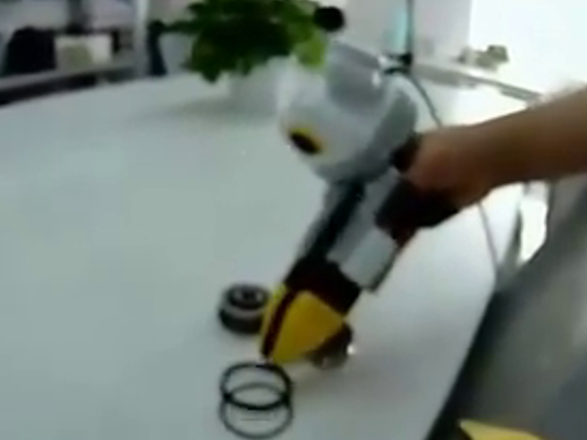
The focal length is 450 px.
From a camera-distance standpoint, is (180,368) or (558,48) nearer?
(180,368)

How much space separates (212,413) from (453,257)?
31.0cm

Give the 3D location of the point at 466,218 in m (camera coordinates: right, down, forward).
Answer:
(0.225, -0.002, 0.558)

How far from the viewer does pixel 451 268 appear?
439 mm

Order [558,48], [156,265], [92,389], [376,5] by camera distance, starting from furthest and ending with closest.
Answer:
[376,5] → [558,48] → [156,265] → [92,389]

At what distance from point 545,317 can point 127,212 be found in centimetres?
43.5

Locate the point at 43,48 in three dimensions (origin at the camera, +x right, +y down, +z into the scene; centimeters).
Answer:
(-126.5, -92.1, 198.8)

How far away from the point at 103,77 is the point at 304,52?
7.671 feet

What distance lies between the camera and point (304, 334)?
262 mm

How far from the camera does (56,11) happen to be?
2.442 m

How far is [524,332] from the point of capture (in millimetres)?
340

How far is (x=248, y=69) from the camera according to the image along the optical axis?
923 millimetres

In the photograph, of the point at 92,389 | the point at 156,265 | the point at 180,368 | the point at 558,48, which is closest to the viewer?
the point at 92,389

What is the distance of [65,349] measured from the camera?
27.6 cm

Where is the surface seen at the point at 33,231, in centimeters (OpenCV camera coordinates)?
(-27.3, 1.2, 42.2)

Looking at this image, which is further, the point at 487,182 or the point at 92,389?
the point at 487,182

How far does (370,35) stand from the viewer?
4.944 meters

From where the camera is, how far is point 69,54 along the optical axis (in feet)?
7.467

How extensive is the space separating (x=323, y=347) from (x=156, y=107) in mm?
855

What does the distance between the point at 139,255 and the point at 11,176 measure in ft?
1.043

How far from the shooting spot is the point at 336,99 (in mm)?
266

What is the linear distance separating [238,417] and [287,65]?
85.3 cm

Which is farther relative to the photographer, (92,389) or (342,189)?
(342,189)
